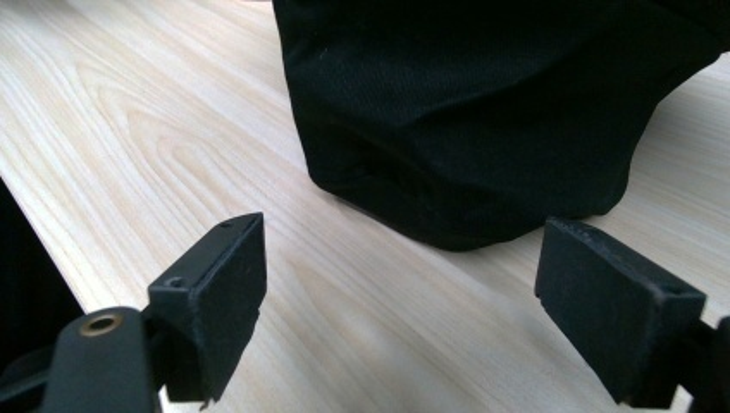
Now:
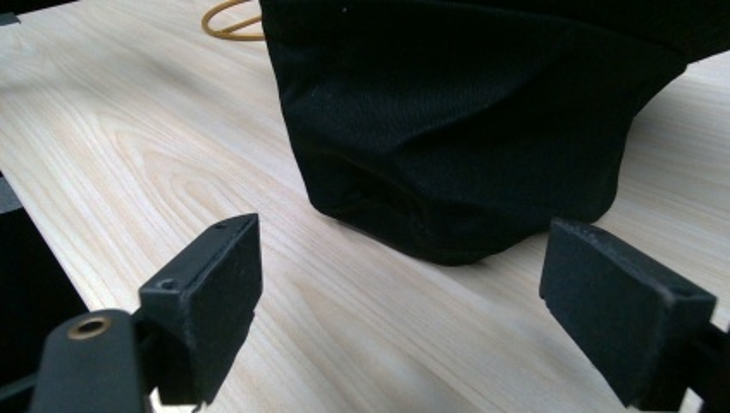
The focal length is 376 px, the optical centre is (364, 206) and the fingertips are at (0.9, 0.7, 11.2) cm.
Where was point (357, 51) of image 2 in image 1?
[375, 11]
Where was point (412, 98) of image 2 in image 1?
[432, 69]
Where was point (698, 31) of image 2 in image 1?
out of view
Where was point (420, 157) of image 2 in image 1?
[437, 134]
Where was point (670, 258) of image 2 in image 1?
[675, 255]
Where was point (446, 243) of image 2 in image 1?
[455, 228]
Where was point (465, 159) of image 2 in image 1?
[484, 139]
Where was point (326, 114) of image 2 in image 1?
[335, 80]
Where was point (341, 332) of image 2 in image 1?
[337, 316]
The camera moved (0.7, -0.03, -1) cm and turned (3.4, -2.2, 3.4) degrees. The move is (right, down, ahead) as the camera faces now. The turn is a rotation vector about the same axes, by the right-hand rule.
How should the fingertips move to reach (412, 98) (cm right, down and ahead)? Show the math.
Match in image 1: (432, 69)
Lens distortion: small
With the camera's turn undone = (432, 69) rotated by (-3.4, 2.2, -3.4) degrees = (438, 89)
Parallax in x = 438 − 412 = 26 px
Pixels from centre = 438 − 364 = 74 px
Depth = (focal length × move right − pixels from centre × move ahead) / parallax = (376 × 0.7 − 74 × (-1)) / 26 = (263.2 − (-74)) / 26 = 337.2 / 26 = 13.0 cm
Right of the camera = (x − centre x) × depth / focal length = (412 − 364) × 13.0 / 376 = 1.7 cm
Down from the camera = (y − centre y) × depth / focal length = (98 − 206) × 13.0 / 376 = -3.7 cm
From the fingertips = (right, down, depth) − fingertips = (1.7, -3.7, 13.0) − (0.9, 0.7, 11.2) = (0.8, -4.4, 1.8) cm
Would closing now pinch that exact spot? no
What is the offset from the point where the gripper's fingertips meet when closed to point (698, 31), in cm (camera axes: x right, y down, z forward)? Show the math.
Match in image 1: out of view, so can't triangulate
Depth by eye ≈ 12.4 cm
Right of the camera = (x − centre x) × depth / focal length = (698 − 364) × 12.4 / 376 = 11.0 cm
Down from the camera = (y − centre y) × depth / focal length = (31 − 206) × 12.4 / 376 = -5.8 cm
From the fingertips = (right, down, depth) − fingertips = (11.0, -5.8, 12.4) − (0.9, 0.7, 11.2) = (10.1, -6.5, 1.2) cm
Would closing now pinch that exact spot? no
